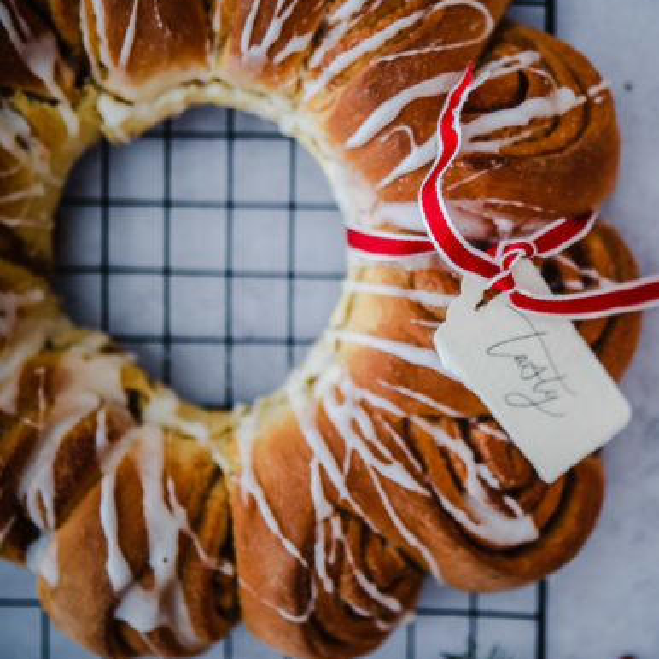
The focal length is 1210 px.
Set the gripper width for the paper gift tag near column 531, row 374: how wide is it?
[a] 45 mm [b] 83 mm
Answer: a
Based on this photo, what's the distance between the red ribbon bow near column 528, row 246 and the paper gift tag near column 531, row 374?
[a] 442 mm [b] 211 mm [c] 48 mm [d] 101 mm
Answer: c
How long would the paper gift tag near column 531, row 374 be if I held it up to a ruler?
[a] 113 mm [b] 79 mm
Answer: b
